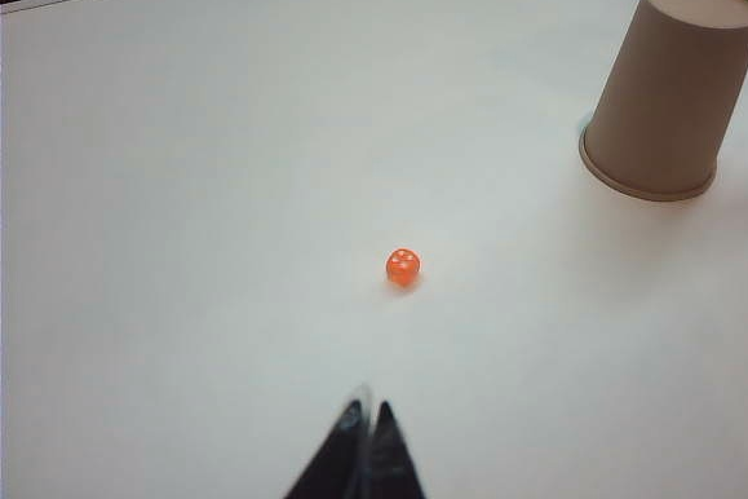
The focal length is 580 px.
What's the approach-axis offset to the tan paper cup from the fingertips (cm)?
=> About 18.9 cm
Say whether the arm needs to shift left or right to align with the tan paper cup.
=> Right
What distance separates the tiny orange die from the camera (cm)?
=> About 25.5 cm
